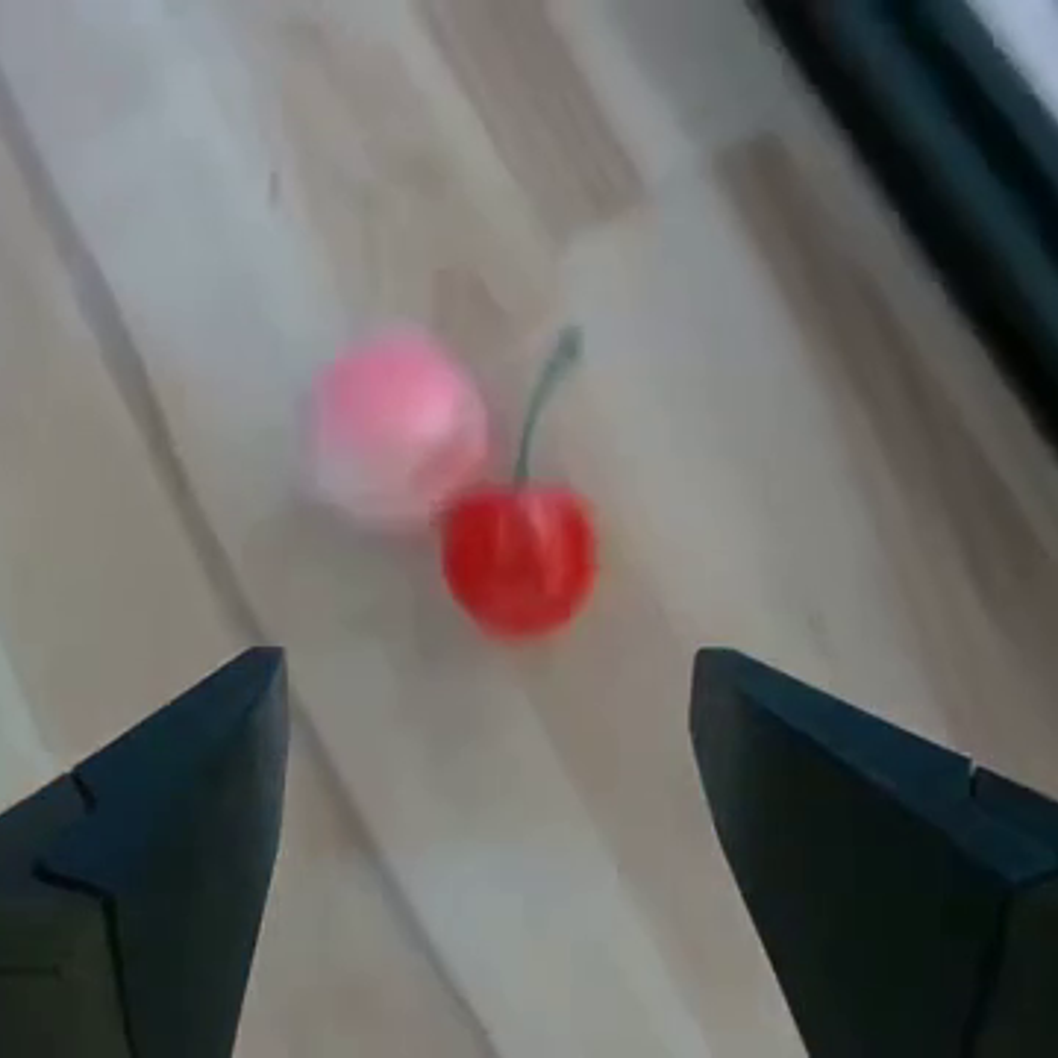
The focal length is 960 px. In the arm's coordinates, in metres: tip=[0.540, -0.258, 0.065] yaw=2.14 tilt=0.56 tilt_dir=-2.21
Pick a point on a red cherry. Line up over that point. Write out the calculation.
Red cherry: at (518, 530)
Spot straight below the gripper: (561, 684)
Offset right in the image ≈ -0.005 m
Offset up in the image ≈ 0.024 m
Image right, in the arm's axes = (cos(yaw), sin(yaw)) = (cos(2.14), sin(2.14)) = (-0.539, 0.842)
Image up, in the arm's axes = (-sin(yaw), cos(yaw)) = (-0.842, -0.539)
Move = offset right * image right + offset up * image up = -0.005 * (-0.539, 0.842) + 0.024 * (-0.842, -0.539) = (-0.018, -0.017) m
New position = tip + move = (0.540, -0.258) + (-0.018, -0.017) = (0.522, -0.275) m
Distance to move = sqrt((-0.018)^2 + (-0.017)^2) = 0.025 m
Lined up to begin with (within 0.02 m)? 0.025 >= 0.02, so no
